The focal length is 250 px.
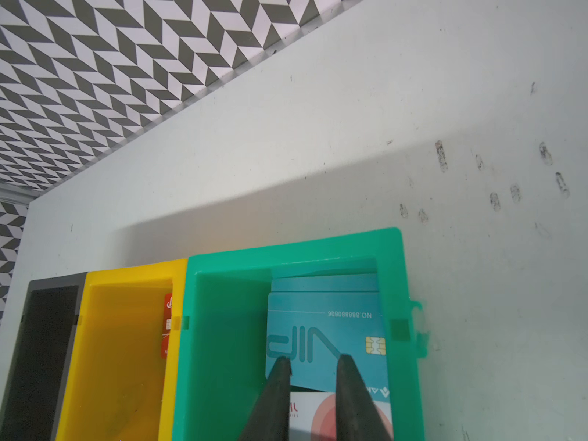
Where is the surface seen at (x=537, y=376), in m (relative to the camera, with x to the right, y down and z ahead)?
(0.126, 0.076, 0.125)

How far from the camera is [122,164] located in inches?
15.89

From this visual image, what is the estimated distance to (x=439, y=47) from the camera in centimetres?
19.6

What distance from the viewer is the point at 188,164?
317 millimetres

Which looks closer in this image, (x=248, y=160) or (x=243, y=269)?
(x=243, y=269)

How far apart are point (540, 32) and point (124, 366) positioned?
378mm

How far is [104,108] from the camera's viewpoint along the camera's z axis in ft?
1.220

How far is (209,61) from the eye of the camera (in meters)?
0.314

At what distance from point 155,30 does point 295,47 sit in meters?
0.158

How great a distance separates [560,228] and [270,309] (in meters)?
0.178

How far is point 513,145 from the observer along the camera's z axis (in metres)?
0.157

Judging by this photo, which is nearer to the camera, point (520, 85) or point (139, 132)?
point (520, 85)

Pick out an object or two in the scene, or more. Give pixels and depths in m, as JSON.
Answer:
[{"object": "teal VIP credit card", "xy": [326, 327], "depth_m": 0.154}, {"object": "yellow bin", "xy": [120, 343], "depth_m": 0.199}, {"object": "green bin", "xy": [226, 343], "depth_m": 0.146}]

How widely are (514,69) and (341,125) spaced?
119 mm

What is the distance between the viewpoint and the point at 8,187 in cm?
55.9

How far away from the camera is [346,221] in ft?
0.642

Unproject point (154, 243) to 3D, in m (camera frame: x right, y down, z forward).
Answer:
(-0.176, 0.028, 0.310)

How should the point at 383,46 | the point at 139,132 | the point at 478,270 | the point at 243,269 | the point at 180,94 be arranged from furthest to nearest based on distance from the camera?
the point at 139,132
the point at 180,94
the point at 383,46
the point at 478,270
the point at 243,269
